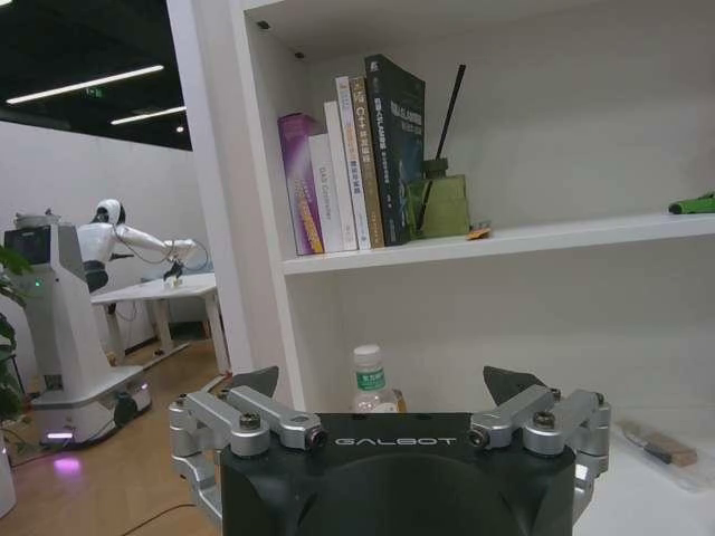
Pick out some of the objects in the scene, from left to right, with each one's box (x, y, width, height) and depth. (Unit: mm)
green plant: [0, 246, 31, 178], 2103 mm
white table: [92, 274, 138, 100], 3403 mm
purple box: [278, 113, 46, 143], 633 mm
white book: [308, 134, 36, 118], 630 mm
white book: [324, 102, 34, 148], 611 mm
white book: [335, 76, 36, 174], 615 mm
brown book: [350, 77, 34, 171], 601 mm
clear plastic bottle: [353, 345, 46, 68], 634 mm
black book: [365, 55, 61, 191], 630 mm
green glass bottle: [408, 159, 62, 80], 662 mm
small orange object: [467, 227, 25, 14], 579 mm

